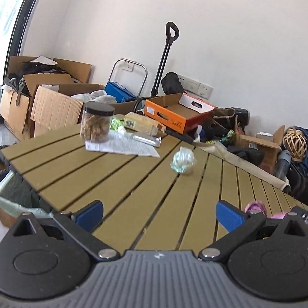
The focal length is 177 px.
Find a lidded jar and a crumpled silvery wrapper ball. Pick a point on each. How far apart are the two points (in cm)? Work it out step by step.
Lidded jar: at (96, 123), depth ≈ 44.1 cm
Crumpled silvery wrapper ball: at (183, 160), depth ≈ 44.8 cm
Offset across the image ≈ 24.8 cm
Depth offset = 44.8 - 44.1 = 0.7 cm
Distance = sqrt(offset across the image^2 + depth offset^2) = sqrt(24.8^2 + 0.7^2) = 24.8 cm
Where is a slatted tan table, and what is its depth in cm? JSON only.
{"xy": [118, 185], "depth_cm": 34.5}
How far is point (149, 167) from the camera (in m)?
0.45
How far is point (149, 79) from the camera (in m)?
1.21
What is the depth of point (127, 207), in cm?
29.8
